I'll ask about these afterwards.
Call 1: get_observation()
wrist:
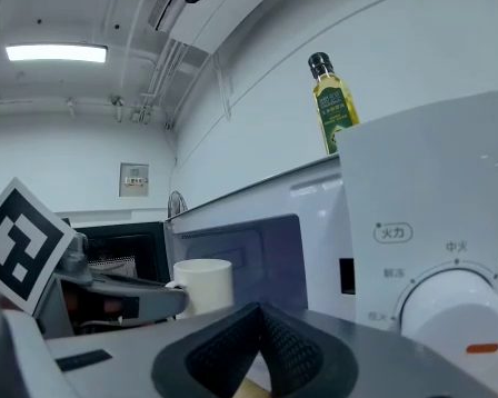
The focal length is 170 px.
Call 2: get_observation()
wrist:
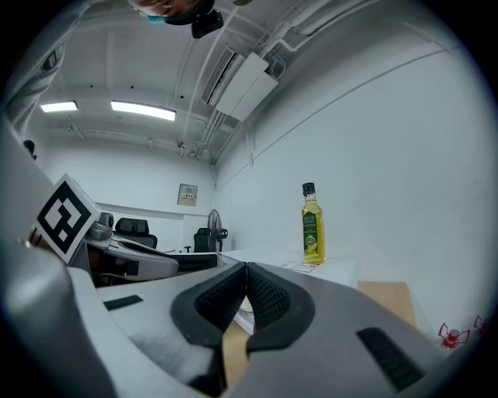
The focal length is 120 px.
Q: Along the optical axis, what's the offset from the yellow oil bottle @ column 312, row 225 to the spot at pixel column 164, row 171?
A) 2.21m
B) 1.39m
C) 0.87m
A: A)
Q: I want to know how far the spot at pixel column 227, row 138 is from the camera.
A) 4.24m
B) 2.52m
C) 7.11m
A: B)
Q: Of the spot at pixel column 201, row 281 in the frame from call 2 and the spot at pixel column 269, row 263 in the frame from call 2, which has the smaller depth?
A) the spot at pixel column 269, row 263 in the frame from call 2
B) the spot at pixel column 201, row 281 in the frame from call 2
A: B)
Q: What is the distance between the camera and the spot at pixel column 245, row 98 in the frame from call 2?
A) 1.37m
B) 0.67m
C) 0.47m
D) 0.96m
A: A)
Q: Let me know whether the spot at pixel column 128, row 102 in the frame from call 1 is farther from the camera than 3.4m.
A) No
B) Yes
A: A)
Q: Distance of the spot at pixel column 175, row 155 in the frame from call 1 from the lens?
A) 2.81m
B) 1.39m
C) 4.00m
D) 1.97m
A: A)
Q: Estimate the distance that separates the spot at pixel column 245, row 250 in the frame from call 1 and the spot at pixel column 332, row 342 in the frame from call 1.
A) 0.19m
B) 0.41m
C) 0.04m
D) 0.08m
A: B)
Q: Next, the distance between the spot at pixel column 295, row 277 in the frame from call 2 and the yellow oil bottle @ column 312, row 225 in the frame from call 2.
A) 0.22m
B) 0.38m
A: A)
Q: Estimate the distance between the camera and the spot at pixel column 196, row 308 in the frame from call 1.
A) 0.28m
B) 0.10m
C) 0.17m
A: C)
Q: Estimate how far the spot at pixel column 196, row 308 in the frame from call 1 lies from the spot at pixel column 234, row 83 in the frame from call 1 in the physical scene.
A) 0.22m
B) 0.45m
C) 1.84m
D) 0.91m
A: C)
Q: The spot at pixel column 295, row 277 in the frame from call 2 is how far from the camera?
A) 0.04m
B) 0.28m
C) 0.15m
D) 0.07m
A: D)
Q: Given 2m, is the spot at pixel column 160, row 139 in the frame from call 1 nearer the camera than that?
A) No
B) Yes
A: A)
